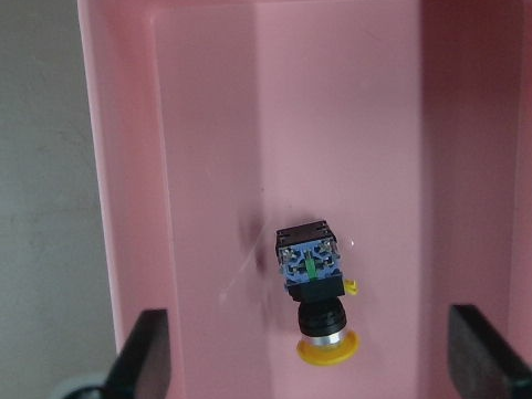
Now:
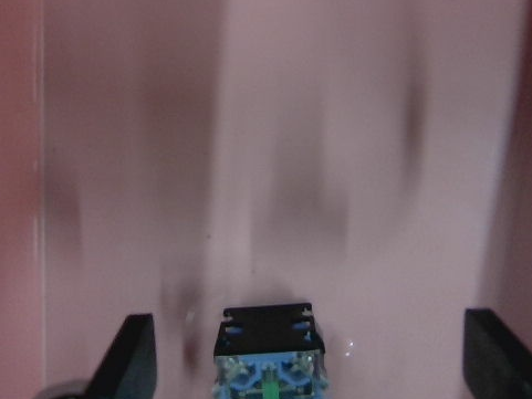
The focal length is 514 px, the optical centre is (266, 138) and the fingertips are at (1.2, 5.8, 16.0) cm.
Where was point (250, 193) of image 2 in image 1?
[283, 163]
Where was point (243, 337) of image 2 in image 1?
[291, 238]
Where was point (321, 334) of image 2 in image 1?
[333, 232]
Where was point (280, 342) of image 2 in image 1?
[311, 236]
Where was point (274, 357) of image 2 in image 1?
[309, 244]
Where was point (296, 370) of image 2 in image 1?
[322, 251]
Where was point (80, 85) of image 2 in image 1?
[182, 113]
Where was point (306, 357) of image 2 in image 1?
[327, 242]
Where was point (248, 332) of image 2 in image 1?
[293, 236]
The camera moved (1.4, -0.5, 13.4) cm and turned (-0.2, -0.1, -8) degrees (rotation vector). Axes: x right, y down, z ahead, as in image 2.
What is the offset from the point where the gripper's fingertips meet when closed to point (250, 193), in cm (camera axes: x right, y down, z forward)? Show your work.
In image 1: (283, 163)
Lens distortion: small
With the camera's turn undone = (283, 163) rotated by (0.2, 0.1, 8) degrees = (280, 163)
Shift in x = 280 - 250 = 30 px
Pixels from centre = 280 - 266 = 14 px
Depth = (focal length × move right - pixels from centre × move ahead) / shift = (514 × 1.4 - 14 × 13.4) / 30 = (719.6 - 187.6) / 30 = 532 / 30 = 17.7 cm
Right of the camera = (x - centre x) × depth / focal length = (250 - 266) × 17.7 / 514 = -0.6 cm
Down from the camera = (y - centre y) × depth / focal length = (193 - 138) × 17.7 / 514 = 1.9 cm
From the fingertips = (right, down, depth) - fingertips = (-0.6, 1.9, 17.7) - (1.2, 5.8, 16.0) = (-1.8, -3.9, 1.7) cm
Would closing now pinch that exact spot? no
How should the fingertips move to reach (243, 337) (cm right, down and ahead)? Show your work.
In image 1: (291, 238)
Lens distortion: small
With the camera's turn undone = (291, 238) rotated by (0.2, 0.1, 8) degrees = (278, 239)
Shift in y = 239 - 337 = -98 px
Pixels from centre = 239 - 138 = 101 px
Depth = (focal length × move down - pixels from centre × move ahead) / shift = (514 × (-0.5) - 101 × 13.4) / (-98) = (-257 - 1353.4) / (-98) = -1610.4 / (-98) = 16.4 cm
Right of the camera = (x - centre x) × depth / focal length = (243 - 266) × 16.4 / 514 = -0.7 cm
Down from the camera = (y - centre y) × depth / focal length = (337 - 138) × 16.4 / 514 = 6.3 cm
From the fingertips = (right, down, depth) - fingertips = (-0.7, 6.3, 16.4) - (1.2, 5.8, 16.0) = (-1.9, 0.5, 0.4) cm
Would closing now pinch that exact spot? yes
